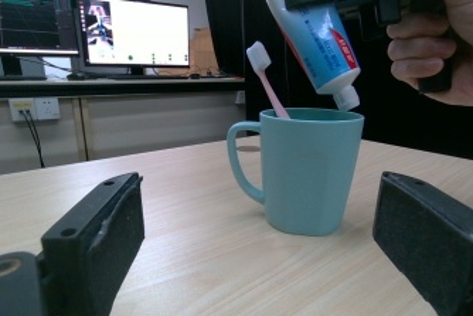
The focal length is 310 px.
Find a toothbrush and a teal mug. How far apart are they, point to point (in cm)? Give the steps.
Toothbrush: at (258, 55), depth ≈ 29.3 cm
Teal mug: at (310, 142), depth ≈ 23.2 cm
Difference in the image plane ≈ 9.4 cm
Depth difference = 29.3 - 23.2 = 6.1 cm
Total distance = √(difference in the image plane² + depth difference²) = √(9.4² + 6.1²) = 11.2 cm
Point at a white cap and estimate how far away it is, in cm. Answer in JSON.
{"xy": [346, 97], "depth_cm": 24.6}
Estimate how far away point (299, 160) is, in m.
0.240
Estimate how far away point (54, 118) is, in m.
1.283
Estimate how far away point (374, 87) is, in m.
1.020
